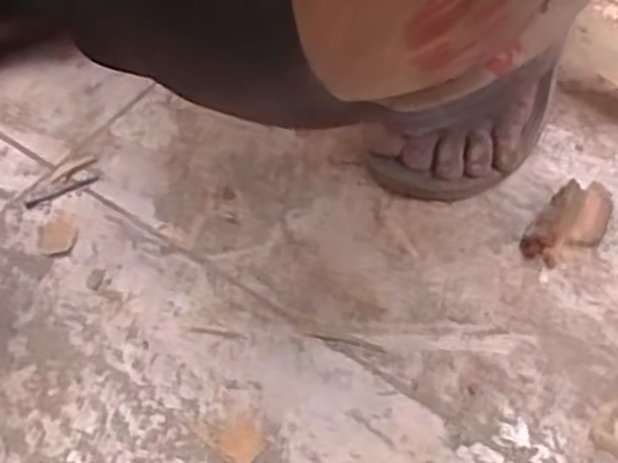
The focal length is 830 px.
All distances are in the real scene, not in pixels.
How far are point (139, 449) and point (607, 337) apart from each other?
11.24 inches

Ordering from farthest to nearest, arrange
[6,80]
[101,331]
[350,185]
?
[6,80] → [350,185] → [101,331]

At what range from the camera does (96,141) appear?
60.3cm

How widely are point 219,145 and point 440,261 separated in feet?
0.592

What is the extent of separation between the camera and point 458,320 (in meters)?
0.517

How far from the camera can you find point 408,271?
0.538 metres

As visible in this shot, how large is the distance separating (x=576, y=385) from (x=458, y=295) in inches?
3.47

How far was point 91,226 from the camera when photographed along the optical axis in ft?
1.829

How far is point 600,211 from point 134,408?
0.326 meters

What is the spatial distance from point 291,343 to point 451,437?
10.9 centimetres

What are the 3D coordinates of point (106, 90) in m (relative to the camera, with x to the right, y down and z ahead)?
(-0.153, -0.107, 0.629)

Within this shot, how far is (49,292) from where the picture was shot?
1.727ft

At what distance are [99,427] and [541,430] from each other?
252mm

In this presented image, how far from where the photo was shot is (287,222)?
0.556m

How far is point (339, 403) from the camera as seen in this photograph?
48.3 centimetres

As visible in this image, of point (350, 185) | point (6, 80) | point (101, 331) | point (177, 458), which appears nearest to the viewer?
point (177, 458)

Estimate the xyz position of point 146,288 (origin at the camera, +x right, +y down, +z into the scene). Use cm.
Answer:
(-10.3, 3.6, 53.0)

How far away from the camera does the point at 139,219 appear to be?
563 millimetres

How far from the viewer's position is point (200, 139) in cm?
60.5

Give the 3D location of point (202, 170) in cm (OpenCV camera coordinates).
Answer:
(-7.5, -4.3, 58.8)

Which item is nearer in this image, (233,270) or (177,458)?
(177,458)

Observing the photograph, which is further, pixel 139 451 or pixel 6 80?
pixel 6 80
